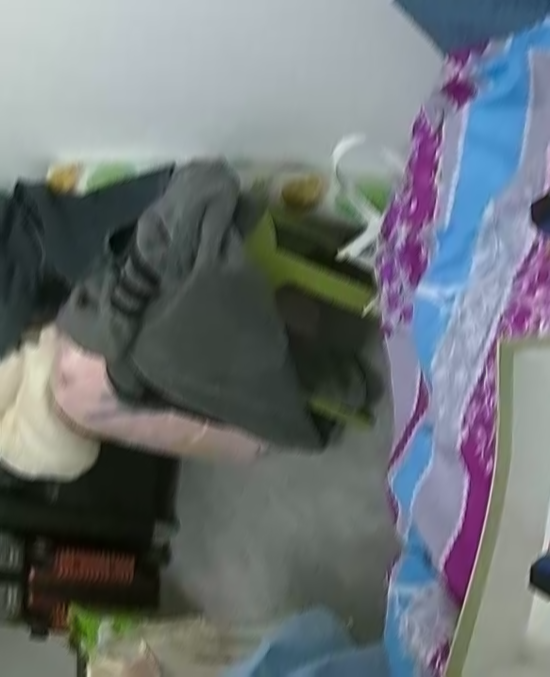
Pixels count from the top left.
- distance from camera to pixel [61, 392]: 1108 mm.
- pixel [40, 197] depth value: 1081 mm.
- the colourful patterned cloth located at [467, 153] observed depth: 550 mm.
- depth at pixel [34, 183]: 1105 mm.
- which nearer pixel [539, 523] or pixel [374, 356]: Pixel [539, 523].
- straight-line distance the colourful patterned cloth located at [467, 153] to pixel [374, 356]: 683 mm.
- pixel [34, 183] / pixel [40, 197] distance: 53 mm.
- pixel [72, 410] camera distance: 1143 mm.
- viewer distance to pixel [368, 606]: 1013 mm.
